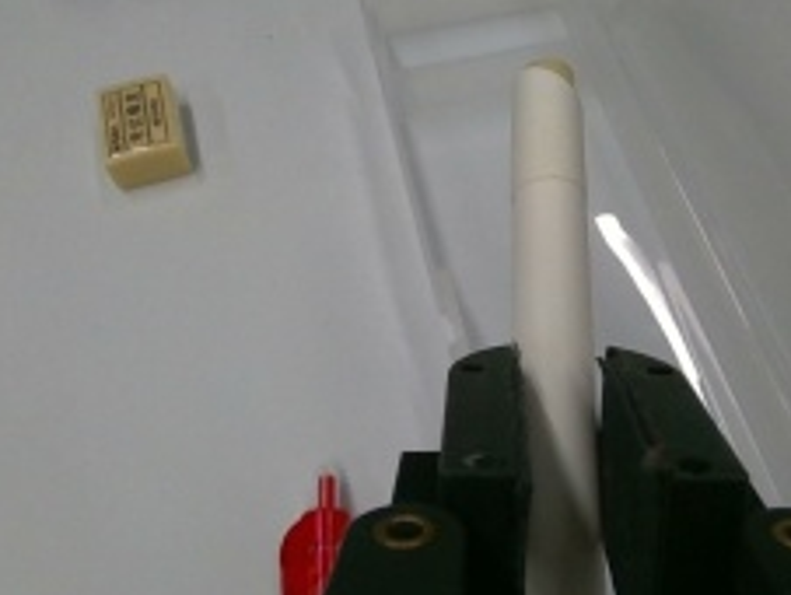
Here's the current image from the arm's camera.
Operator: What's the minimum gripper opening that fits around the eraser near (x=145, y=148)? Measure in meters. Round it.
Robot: Somewhere near 0.02 m.
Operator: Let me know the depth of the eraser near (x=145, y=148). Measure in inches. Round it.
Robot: 9 in, roughly.
